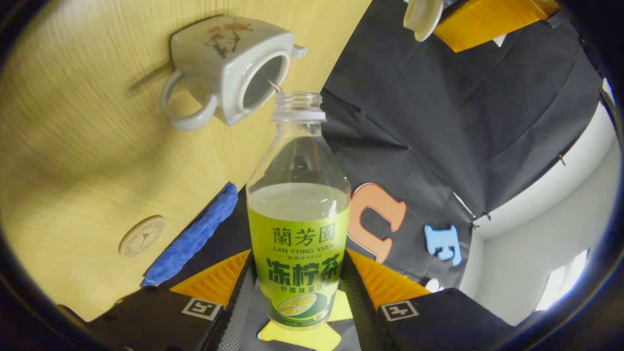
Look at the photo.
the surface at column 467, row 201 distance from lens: 1250 mm.
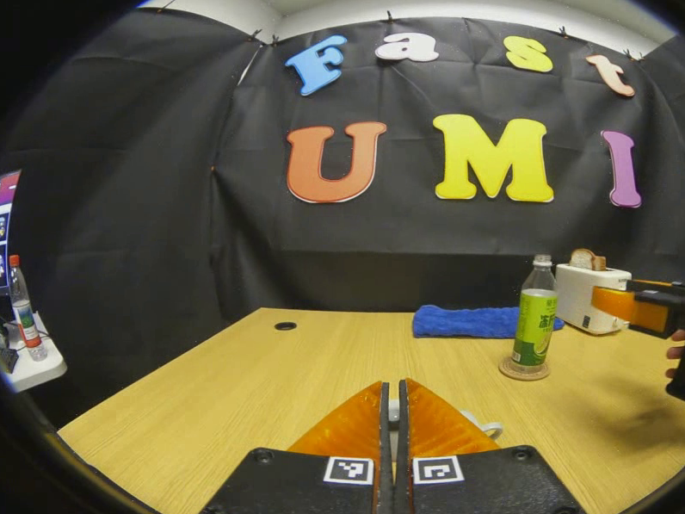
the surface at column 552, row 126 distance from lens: 551 mm.
